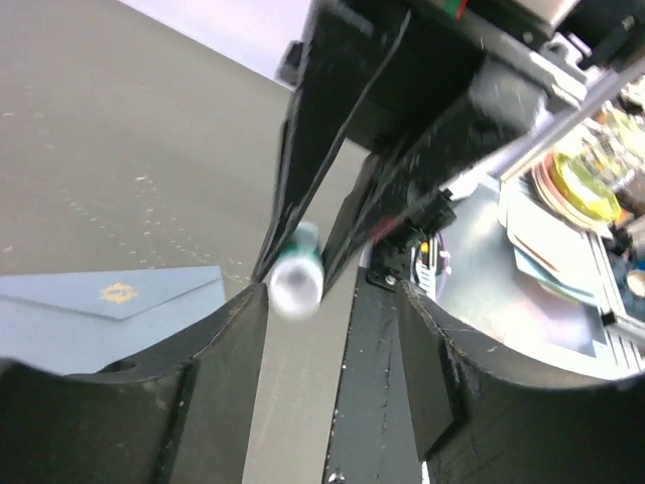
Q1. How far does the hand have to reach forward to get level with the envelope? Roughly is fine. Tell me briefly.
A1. 10 cm in the pointing direction.

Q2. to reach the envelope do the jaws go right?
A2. No

